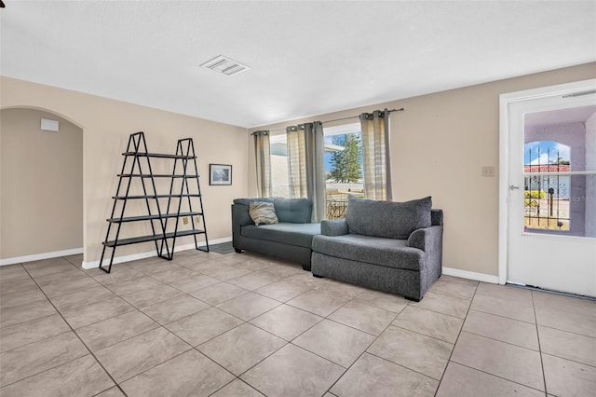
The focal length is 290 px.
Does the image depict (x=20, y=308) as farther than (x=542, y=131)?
No

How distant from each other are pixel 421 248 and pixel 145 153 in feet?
12.2

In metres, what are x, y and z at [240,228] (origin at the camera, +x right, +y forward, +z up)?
(-0.91, 4.56, -0.48)

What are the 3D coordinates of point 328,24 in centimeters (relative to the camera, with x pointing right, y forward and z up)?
(23, 216, 131)

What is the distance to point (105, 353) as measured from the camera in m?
1.88

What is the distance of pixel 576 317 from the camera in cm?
238

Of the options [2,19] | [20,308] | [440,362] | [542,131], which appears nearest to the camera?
[440,362]

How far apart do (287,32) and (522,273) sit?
347cm

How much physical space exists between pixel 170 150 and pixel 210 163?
2.56 feet

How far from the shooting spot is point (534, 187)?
3.15 m

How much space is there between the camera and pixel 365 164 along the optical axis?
4164 millimetres

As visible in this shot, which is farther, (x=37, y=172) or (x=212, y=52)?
(x=37, y=172)

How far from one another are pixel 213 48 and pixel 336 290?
8.54 ft

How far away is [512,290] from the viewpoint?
3.03 meters

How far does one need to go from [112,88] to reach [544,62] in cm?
473

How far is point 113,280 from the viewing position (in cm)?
335

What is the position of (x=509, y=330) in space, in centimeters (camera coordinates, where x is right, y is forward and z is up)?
(160, 217, -100)

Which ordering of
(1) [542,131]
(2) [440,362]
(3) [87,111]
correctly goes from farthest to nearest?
1. (3) [87,111]
2. (1) [542,131]
3. (2) [440,362]

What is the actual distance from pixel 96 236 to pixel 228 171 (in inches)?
95.1

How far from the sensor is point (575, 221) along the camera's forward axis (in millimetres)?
2924

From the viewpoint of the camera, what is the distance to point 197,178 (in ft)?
15.3

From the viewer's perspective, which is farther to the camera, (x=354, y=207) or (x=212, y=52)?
(x=354, y=207)

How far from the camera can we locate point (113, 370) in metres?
1.71
